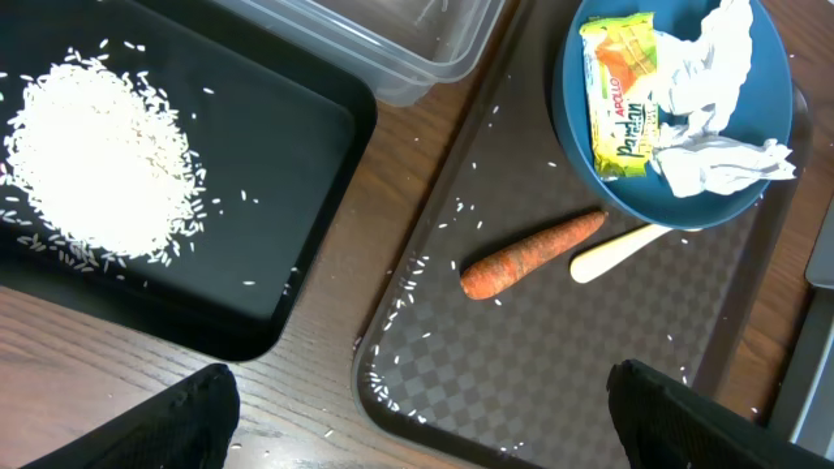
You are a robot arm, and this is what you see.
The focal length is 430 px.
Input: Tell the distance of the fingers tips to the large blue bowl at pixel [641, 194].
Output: 30.1 centimetres from the fingertips.
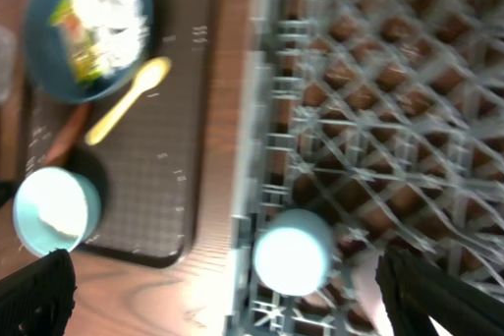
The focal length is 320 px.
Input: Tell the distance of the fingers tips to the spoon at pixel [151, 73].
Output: 37.9 centimetres from the fingertips.
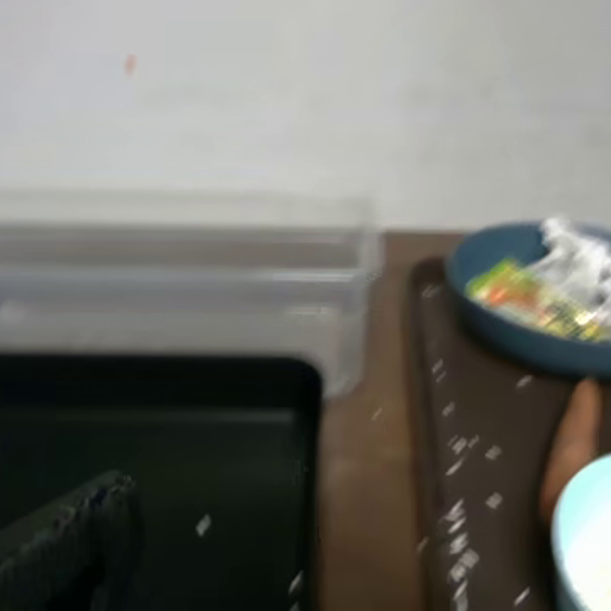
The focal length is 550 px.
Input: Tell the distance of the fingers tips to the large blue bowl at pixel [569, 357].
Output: 30.1 centimetres from the fingertips.
